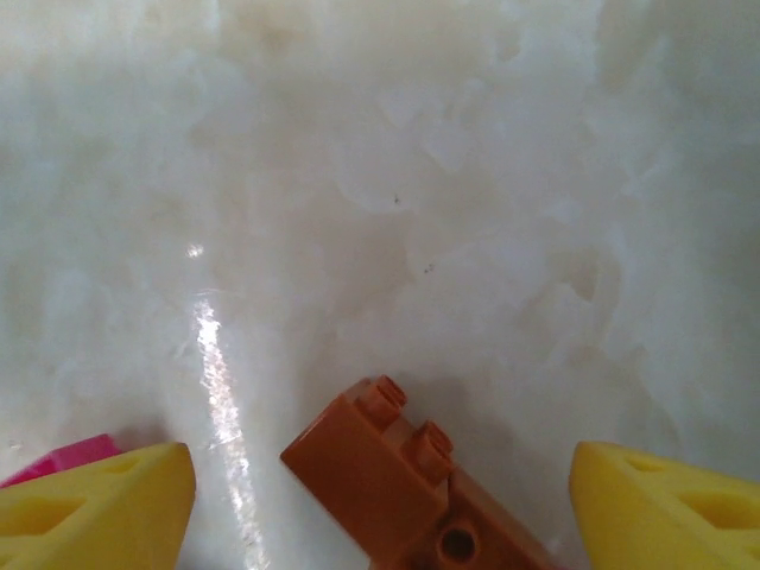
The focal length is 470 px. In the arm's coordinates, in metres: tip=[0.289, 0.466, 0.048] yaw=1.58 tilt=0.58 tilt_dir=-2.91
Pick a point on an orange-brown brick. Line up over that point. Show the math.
Orange-brown brick: at (398, 476)
Going straight down, the gripper lands at: (384, 464)
Gap right in the picture ~ 0.003 m
Gap up in the picture ~ -0.002 m
Picture right, in the arm's axes = (cos(yaw), sin(yaw)) = (cos(1.58), sin(1.58)) = (-0.009, 1.000)
Picture up, in the arm's axes = (-sin(yaw), cos(yaw)) = (-1.000, -0.009)
Move = gap right * picture right + gap up * picture up = 0.003 * (-0.009, 1.000) + (-0.002) * (-1.000, -0.009) = (0.002, 0.003) m
Target = tip + move = (0.289, 0.466) + (0.002, 0.003) = (0.291, 0.469) m
Length of the move = sqrt(0.002**2 + 0.003**2) = 0.004 m
Lined up already (within 0.02 m)? 0.004 < 0.02, so yes
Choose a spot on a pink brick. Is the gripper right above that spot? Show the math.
Pink brick: at (59, 456)
Going straight down, the gripper lands at: (384, 464)
Gap right in the picture ~ -0.081 m
Gap up in the picture ~ -0.002 m
Picture right, in the arm's axes = (cos(yaw), sin(yaw)) = (cos(1.58), sin(1.58)) = (-0.009, 1.000)
Picture up, in the arm's axes = (-sin(yaw), cos(yaw)) = (-1.000, -0.009)
Move = gap right * picture right + gap up * picture up = -0.081 * (-0.009, 1.000) + (-0.002) * (-1.000, -0.009) = (0.003, -0.081) m
Target = tip + move = (0.289, 0.466) + (0.003, -0.081) = (0.292, 0.385) m
Length of the move = sqrt(0.003**2 + (-0.081)**2) = 0.081 m
Lined up (within 0.02 m)? 0.081 >= 0.02, so no
